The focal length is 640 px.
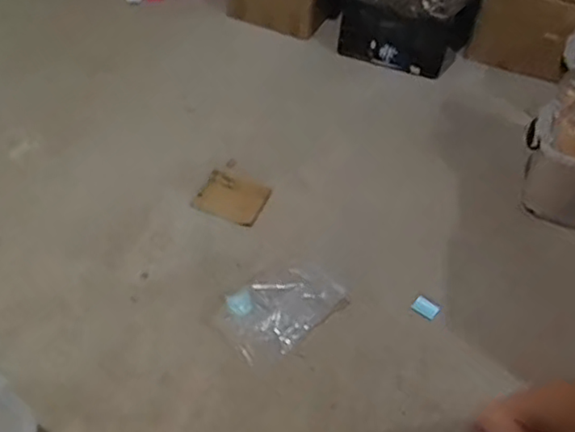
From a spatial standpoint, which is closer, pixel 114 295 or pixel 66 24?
pixel 114 295

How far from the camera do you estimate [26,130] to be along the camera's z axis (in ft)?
6.476

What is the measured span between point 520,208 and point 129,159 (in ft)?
3.715

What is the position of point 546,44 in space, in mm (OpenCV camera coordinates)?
(804, -534, 1998)

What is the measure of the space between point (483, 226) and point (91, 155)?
1.178m

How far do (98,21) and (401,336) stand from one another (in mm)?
1694

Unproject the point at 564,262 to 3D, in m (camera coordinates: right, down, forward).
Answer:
(0.775, 0.131, 1.795)

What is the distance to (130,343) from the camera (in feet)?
4.851

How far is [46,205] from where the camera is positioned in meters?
1.794

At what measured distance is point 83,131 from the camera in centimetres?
197.7

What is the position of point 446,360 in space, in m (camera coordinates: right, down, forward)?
(0.355, 0.322, 1.423)

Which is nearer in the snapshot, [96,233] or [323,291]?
[323,291]

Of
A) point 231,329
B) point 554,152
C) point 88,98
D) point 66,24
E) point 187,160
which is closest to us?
point 231,329

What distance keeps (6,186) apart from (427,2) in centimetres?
139.9

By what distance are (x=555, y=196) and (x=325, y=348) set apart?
2.496ft

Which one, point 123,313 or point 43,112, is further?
point 43,112

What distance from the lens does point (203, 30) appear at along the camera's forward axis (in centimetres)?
234.0

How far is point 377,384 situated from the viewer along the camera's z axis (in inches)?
56.50

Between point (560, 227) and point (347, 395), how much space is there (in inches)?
30.74

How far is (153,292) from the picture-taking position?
1.568m

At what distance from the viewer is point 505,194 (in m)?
1.781

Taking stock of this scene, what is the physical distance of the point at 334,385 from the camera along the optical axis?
145.0 centimetres

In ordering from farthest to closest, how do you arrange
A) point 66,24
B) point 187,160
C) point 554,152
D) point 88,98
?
point 66,24, point 88,98, point 187,160, point 554,152
